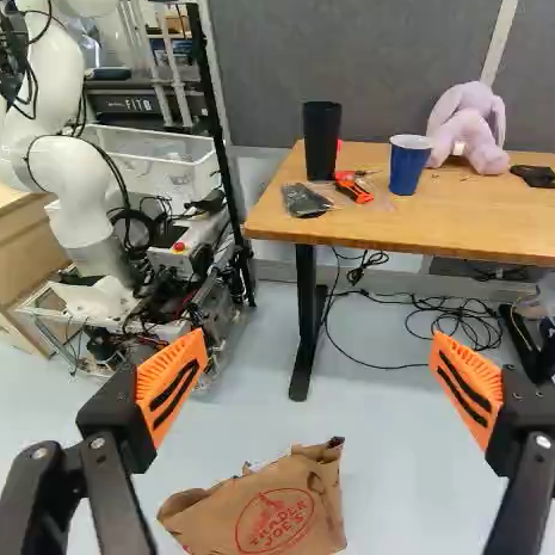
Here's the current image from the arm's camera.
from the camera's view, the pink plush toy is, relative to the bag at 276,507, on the right.
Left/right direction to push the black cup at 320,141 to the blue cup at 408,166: right.
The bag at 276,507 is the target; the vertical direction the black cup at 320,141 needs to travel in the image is down.
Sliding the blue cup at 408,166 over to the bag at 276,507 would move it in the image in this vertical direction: down.
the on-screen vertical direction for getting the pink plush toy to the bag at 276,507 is down
